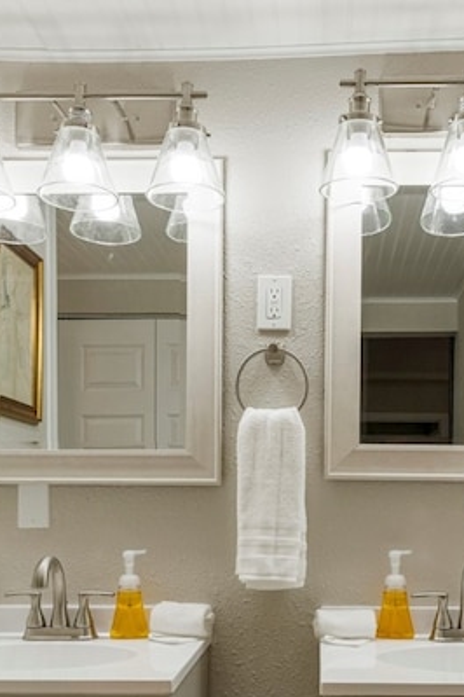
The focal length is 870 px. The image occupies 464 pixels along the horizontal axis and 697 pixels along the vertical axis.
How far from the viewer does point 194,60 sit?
2.05 metres

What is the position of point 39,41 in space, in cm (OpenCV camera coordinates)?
(-40, -63, 206)

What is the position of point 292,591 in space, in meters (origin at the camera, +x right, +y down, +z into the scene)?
(0.13, 0.53, 1.84)

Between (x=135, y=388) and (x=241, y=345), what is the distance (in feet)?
0.82

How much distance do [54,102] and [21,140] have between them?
11 centimetres

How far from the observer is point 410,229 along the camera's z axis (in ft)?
6.27

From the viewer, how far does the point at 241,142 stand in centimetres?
201

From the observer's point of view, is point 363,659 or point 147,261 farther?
point 147,261

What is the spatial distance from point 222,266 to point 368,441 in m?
0.49

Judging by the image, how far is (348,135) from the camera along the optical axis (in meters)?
1.79

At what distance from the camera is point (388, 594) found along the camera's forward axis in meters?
1.72

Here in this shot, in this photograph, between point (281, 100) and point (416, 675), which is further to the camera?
point (281, 100)

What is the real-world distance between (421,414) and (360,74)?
0.68m

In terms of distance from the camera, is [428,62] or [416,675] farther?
[428,62]

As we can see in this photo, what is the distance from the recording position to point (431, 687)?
1.26 meters

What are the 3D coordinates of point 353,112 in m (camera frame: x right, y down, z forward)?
(0.24, -0.44, 1.80)

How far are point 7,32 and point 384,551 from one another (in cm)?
135

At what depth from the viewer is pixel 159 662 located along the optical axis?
1.45 metres

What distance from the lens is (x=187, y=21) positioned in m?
1.97

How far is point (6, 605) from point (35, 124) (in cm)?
104

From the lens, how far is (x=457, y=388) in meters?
1.85
